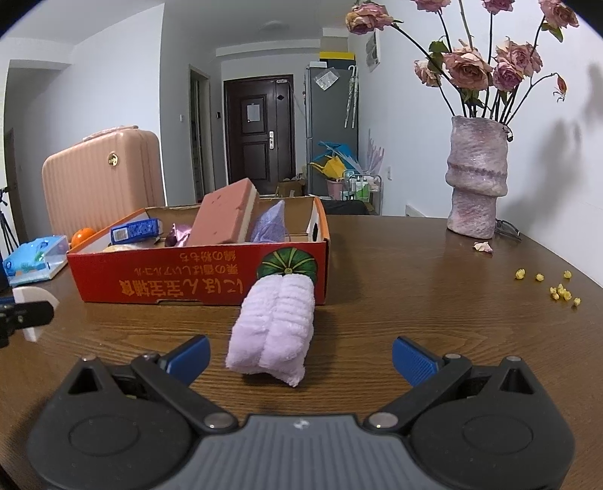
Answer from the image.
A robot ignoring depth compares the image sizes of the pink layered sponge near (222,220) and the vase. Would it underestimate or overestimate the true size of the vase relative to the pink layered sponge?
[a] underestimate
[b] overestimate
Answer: [a]
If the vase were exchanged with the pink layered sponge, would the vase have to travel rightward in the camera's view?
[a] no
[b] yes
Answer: [a]
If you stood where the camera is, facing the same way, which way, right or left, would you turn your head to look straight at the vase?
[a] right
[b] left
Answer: [a]
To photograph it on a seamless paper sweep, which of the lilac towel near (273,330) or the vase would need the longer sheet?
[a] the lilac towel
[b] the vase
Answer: [b]
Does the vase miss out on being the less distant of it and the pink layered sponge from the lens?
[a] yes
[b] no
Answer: [a]
